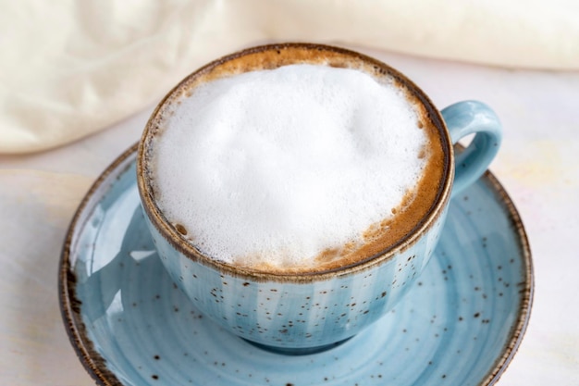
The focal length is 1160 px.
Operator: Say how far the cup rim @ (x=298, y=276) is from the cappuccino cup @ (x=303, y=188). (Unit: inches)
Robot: 1.1 inches
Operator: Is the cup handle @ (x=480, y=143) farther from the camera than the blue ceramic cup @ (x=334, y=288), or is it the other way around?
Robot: the cup handle
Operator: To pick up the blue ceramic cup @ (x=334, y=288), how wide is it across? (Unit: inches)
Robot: 3.6 inches
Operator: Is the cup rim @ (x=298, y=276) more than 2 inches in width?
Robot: yes
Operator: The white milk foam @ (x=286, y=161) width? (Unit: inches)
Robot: 3.3 inches
